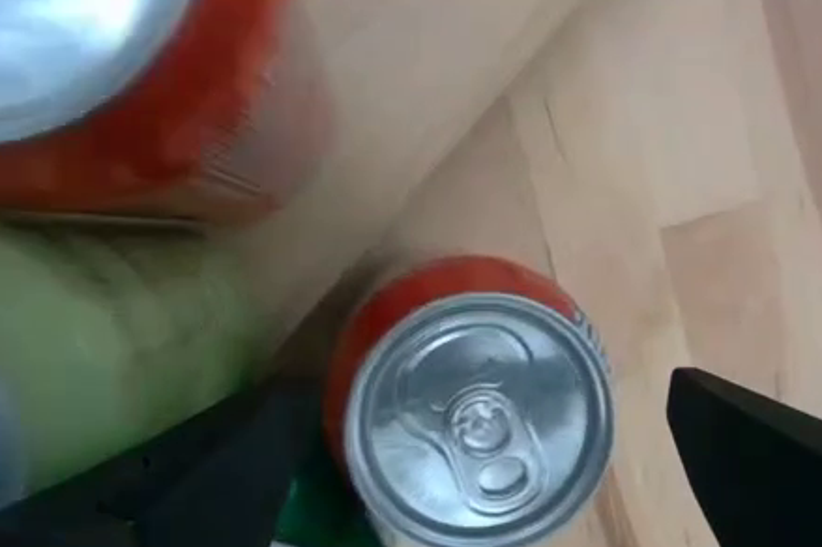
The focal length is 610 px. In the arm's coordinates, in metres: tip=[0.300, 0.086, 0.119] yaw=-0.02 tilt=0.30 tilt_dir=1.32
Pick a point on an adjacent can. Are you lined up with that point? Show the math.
Adjacent can: at (470, 420)
Going straight down, the gripper lands at: (490, 381)
Gap right in the image ≈ -0.004 m
Gap up in the image ≈ -0.007 m
Image right, in the arm's axes = (cos(yaw), sin(yaw)) = (cos(-0.02), sin(-0.02)) = (1.000, -0.020)
Image up, in the arm's axes = (-sin(yaw), cos(yaw)) = (0.020, 1.000)
Move = gap right × image right + gap up × image up = -0.004 × (1.000, -0.020) + (-0.007) × (0.020, 1.000) = (-0.004, -0.007) m
Target = tip + move = (0.300, 0.086) + (-0.004, -0.007) = (0.296, 0.079) m
Length of the move = √((-0.004)² + (-0.007)²) = 0.008 m
Lined up (within 0.02 m)? 0.008 < 0.02, so yes
